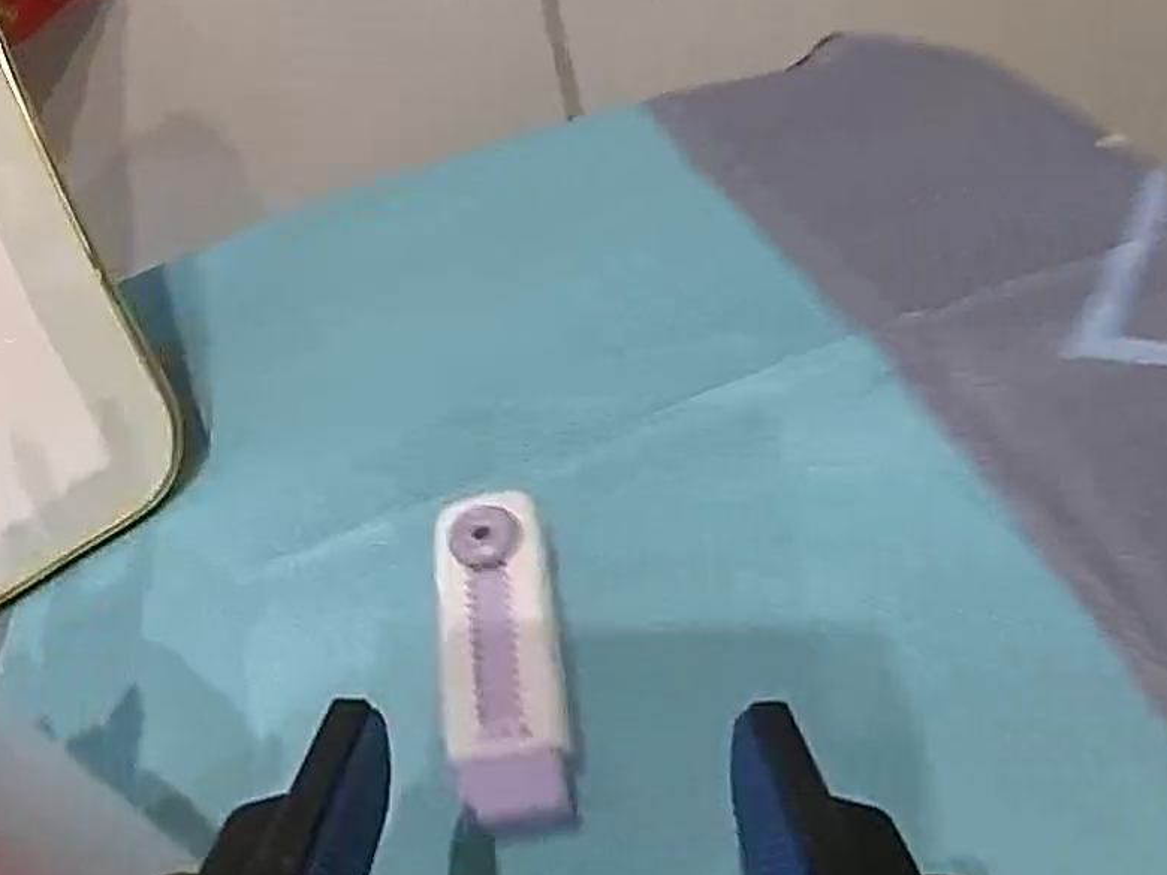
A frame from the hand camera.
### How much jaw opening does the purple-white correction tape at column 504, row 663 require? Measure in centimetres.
2.4 cm.

